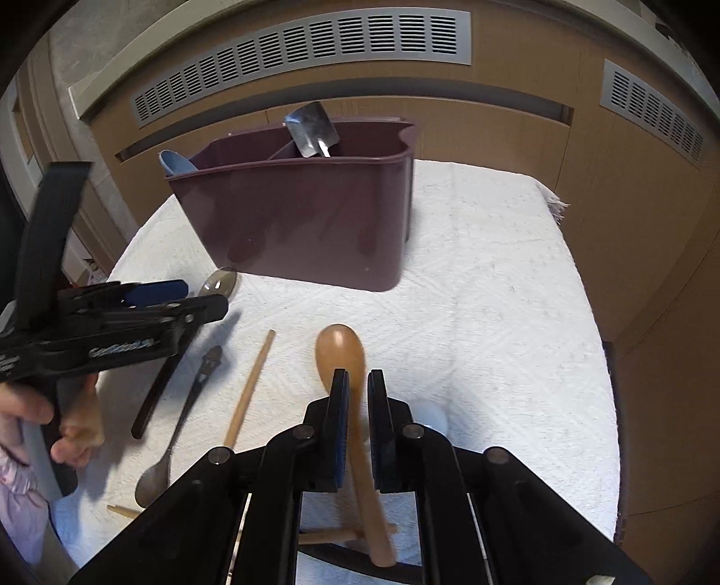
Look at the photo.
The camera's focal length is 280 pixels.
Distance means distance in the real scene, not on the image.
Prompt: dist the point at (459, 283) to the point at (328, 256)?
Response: It comes to 10.1 centimetres.

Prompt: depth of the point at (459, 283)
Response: Close to 20.4 centimetres.

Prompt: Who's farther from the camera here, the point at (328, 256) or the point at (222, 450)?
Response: It's the point at (328, 256).

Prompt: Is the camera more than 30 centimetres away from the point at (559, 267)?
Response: no

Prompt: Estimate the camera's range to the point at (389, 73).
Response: I'd say 25.8 centimetres.

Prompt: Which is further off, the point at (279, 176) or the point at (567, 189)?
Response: The point at (567, 189), it's more distant.

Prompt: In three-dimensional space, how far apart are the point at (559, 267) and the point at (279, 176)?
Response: They're about 24.0 centimetres apart.

